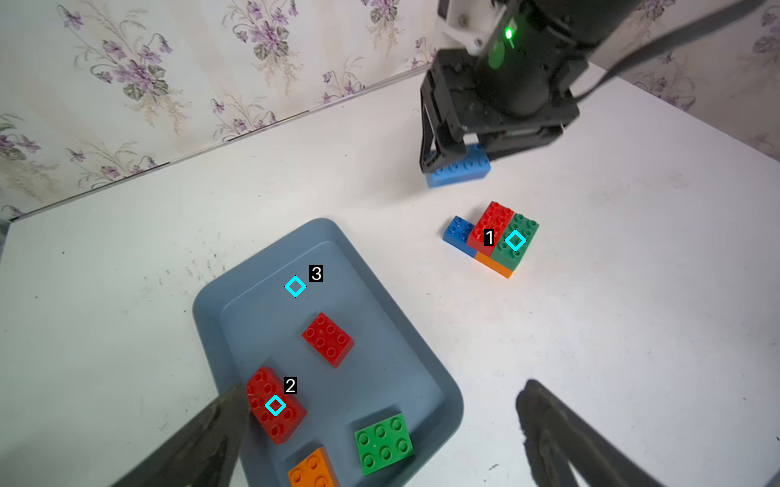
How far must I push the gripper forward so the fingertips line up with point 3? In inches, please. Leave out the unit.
9.1
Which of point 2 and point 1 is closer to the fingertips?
point 2
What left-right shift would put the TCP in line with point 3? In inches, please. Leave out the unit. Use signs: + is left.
4.6
